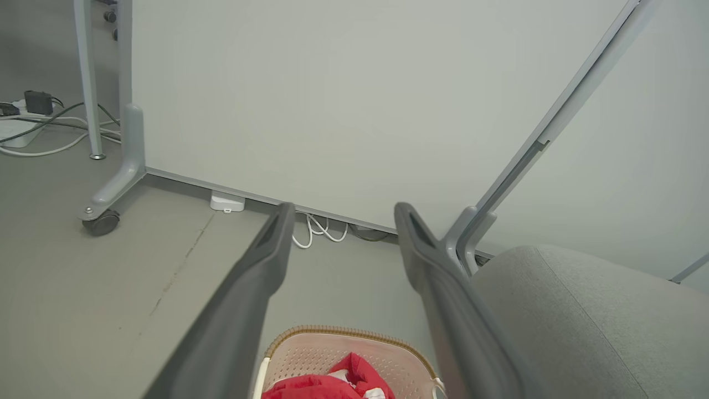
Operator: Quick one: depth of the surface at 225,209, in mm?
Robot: 771
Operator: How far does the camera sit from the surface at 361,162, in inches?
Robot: 28.5
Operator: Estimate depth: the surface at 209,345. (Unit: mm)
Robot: 54
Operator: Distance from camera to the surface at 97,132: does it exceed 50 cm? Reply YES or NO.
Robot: YES
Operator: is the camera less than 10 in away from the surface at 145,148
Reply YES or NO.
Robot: NO
